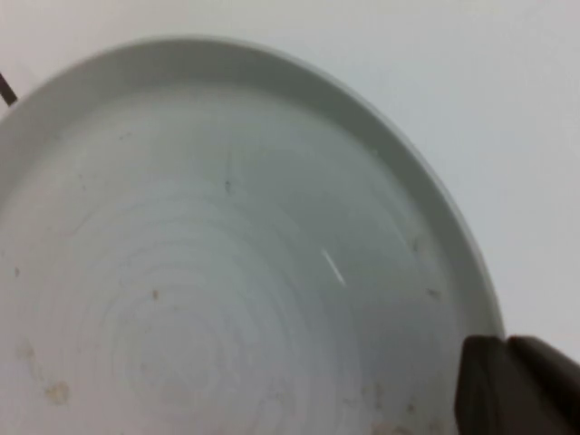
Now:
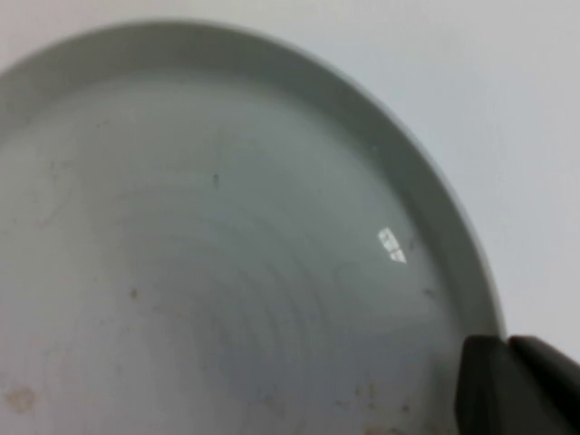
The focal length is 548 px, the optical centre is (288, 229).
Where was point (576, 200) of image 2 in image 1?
[484, 169]
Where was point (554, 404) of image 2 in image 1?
on the gripper
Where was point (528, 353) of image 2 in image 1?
on the gripper
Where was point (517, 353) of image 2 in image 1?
on the gripper
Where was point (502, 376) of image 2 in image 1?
on the gripper
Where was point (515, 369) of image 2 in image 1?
on the gripper
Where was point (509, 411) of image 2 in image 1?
on the gripper
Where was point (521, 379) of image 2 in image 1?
on the gripper
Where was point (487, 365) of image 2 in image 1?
on the gripper
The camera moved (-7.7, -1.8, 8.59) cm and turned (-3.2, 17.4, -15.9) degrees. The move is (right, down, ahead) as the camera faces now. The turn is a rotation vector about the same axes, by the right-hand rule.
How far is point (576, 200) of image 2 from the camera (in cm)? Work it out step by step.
Match in image 1: (484, 169)
Lens distortion: small
Without the rotation = (484, 169) rotated by (3.2, -17.4, 15.9) degrees = (325, 173)
Disparity in x = 325 - 576 = -251 px
Pixels from centre = 325 - 288 = 37 px
Depth = (focal length · move right - pixels from centre · move ahead) / disparity = (548 · (-7.7) - 37 · 8.59) / (-251) = (-4219.6 - 317.83) / (-251) = -4537.43 / (-251) = 18.1 cm
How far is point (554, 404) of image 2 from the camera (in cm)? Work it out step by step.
Match in image 1: it moves with the camera, so can't triangulate
Estimated depth ≈ 8.9 cm
